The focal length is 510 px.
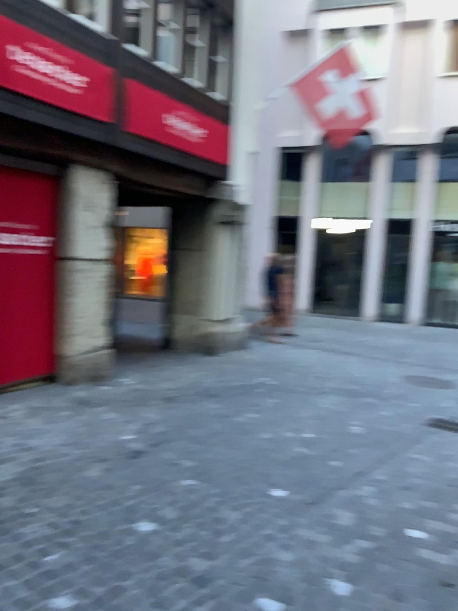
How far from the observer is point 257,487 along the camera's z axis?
10.8 ft

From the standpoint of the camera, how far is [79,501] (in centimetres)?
284

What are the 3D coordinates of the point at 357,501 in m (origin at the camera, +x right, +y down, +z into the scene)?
(0.81, 1.26, 3.20)

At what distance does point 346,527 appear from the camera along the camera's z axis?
9.32 ft

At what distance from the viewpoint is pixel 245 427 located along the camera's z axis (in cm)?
452

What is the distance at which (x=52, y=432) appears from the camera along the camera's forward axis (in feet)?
12.8

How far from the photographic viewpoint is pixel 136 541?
248cm

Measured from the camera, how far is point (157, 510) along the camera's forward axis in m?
2.81

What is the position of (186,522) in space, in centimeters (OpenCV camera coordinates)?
(-22, 119, 271)

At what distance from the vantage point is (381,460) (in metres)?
4.00

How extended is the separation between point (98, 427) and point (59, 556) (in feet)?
6.00

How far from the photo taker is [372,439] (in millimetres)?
4512

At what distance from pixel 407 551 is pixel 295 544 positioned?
58 centimetres

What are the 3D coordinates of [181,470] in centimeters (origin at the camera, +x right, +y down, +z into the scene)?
(-31, 114, 341)
